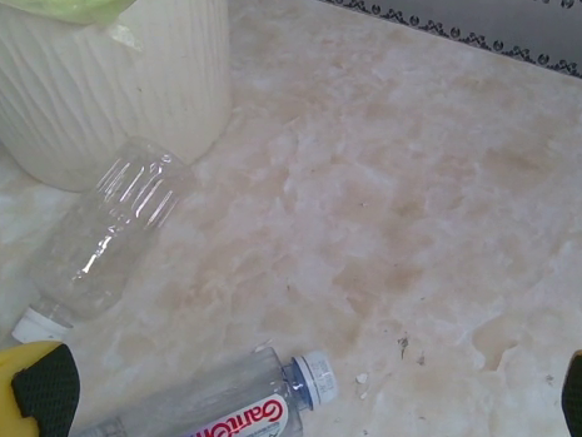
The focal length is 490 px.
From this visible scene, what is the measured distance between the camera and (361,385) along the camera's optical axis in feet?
1.096

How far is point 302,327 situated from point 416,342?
0.268ft

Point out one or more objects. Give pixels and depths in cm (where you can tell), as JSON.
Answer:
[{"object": "purple-labelled bottle", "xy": [205, 427], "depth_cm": 27.5}, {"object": "clear bottle", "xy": [99, 243]}]

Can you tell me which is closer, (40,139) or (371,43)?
(40,139)

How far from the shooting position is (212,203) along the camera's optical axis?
43.3cm

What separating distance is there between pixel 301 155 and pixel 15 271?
256 mm

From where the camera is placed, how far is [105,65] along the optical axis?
0.332 meters

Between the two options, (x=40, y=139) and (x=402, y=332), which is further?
(x=40, y=139)

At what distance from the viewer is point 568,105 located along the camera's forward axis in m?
0.499

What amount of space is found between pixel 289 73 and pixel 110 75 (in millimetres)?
245

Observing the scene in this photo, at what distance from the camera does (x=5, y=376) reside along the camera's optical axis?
79 mm

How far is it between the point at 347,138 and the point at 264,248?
0.148m

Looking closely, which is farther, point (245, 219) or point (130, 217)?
point (245, 219)

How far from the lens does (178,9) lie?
0.337 meters

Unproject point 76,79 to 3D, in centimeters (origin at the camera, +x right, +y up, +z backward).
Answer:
(-14.5, 9.4, -33.5)

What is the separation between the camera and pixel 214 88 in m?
0.431

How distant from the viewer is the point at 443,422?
31.7 centimetres

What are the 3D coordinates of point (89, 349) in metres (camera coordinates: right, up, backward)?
(-0.141, -0.092, -0.356)
